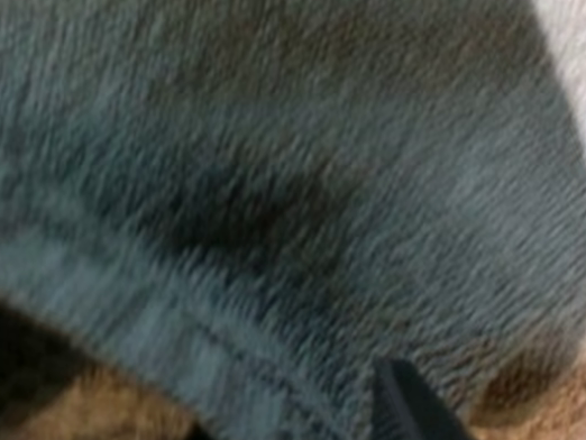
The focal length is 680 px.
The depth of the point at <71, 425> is 0.119 m.
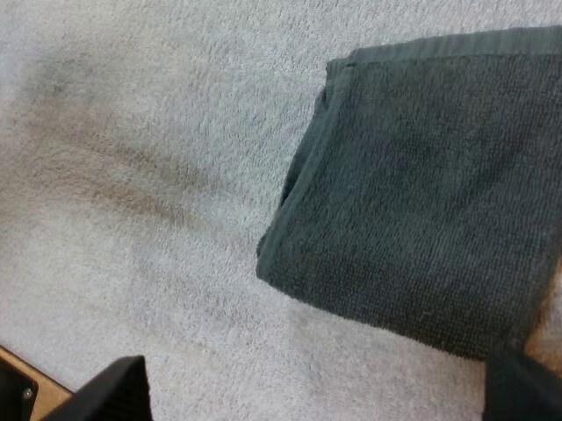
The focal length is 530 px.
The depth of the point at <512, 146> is 0.252 m.
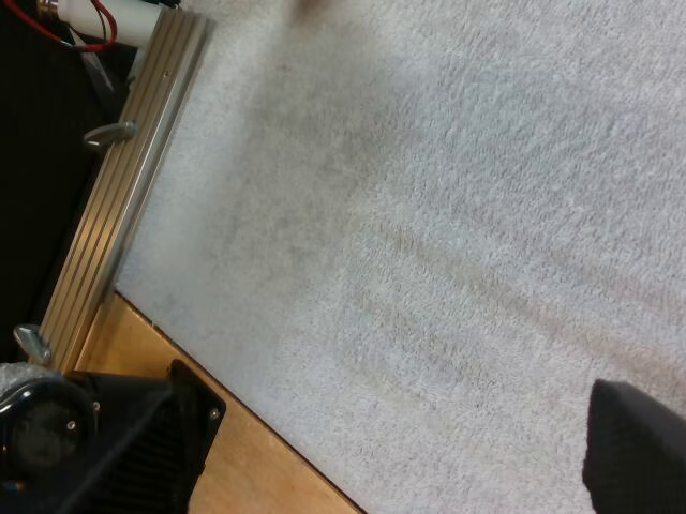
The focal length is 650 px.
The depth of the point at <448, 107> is 0.388 m.
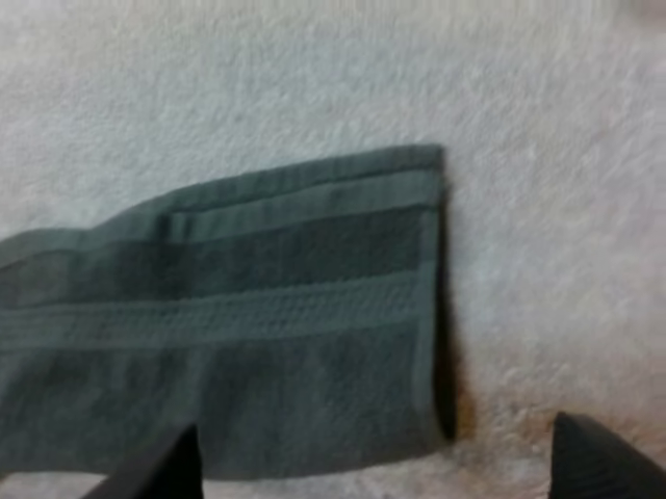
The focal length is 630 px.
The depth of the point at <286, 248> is 0.313 m.
